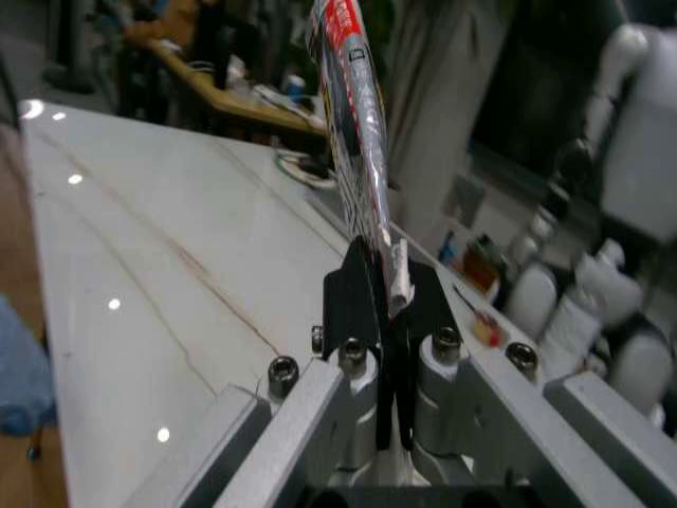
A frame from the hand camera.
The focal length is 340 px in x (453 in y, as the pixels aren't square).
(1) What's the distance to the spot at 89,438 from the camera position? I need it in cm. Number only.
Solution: 27.8
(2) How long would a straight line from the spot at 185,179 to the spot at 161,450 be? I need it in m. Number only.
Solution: 0.509
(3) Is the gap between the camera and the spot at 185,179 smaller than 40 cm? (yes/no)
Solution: no
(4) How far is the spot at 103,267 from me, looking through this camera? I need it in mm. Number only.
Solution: 431
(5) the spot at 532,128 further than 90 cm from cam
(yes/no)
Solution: yes
